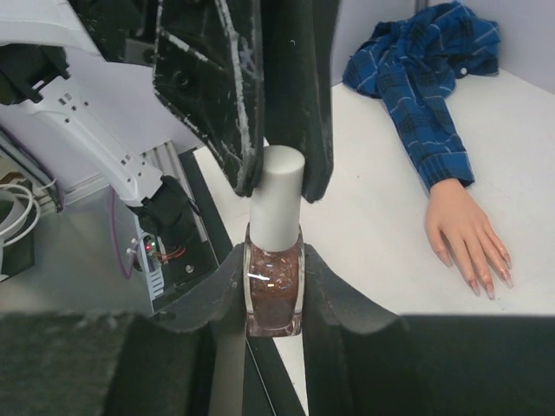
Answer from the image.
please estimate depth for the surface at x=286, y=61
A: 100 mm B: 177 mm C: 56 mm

A

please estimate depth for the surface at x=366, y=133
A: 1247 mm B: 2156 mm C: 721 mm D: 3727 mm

C

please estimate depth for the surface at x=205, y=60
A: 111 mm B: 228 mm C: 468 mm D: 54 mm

A

